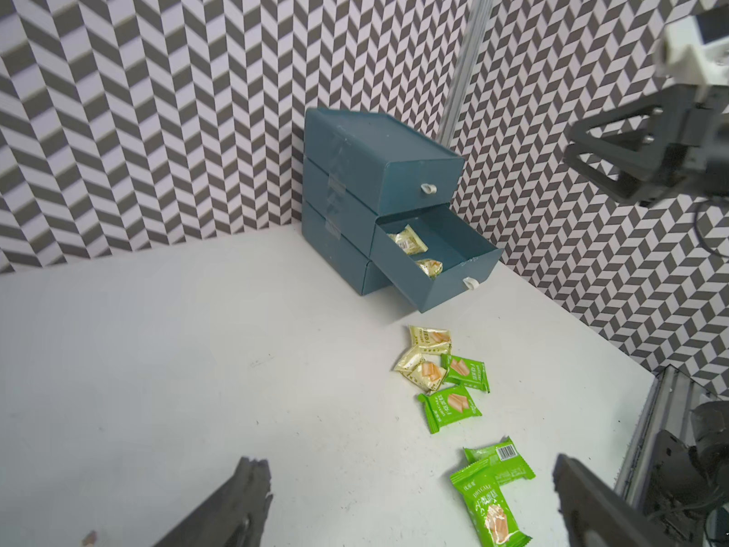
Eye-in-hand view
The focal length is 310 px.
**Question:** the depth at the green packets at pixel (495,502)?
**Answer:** around 0.315 m

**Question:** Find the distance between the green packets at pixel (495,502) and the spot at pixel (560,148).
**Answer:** around 0.669 m

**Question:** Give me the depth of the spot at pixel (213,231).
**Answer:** around 0.601 m

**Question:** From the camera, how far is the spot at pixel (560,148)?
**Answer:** around 0.656 m

